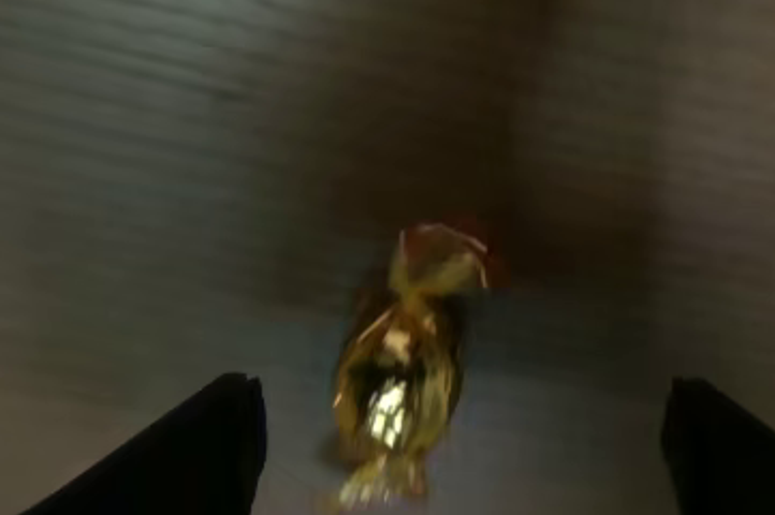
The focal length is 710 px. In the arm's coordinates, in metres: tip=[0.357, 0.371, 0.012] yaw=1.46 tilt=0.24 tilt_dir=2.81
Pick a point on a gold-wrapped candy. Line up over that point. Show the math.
Gold-wrapped candy: at (398, 380)
Going straight down, the gripper lands at: (468, 300)
Offset right in the image ≈ -0.012 m
Offset up in the image ≈ -0.003 m
Image right, in the arm's axes = (cos(yaw), sin(yaw)) = (cos(1.46), sin(1.46)) = (0.111, 0.994)
Image up, in the arm's axes = (-sin(yaw), cos(yaw)) = (-0.994, 0.111)
Move = offset right * image right + offset up * image up = -0.012 * (0.111, 0.994) + (-0.003) * (-0.994, 0.111) = (0.002, -0.012) m
Goal = tip + move = (0.357, 0.371) + (0.002, -0.012) = (0.359, 0.359) m
Distance to move = sqrt(0.002^2 + (-0.012)^2) = 0.012 m
Lined up already (within 0.02 m)? 0.012 < 0.02, so yes
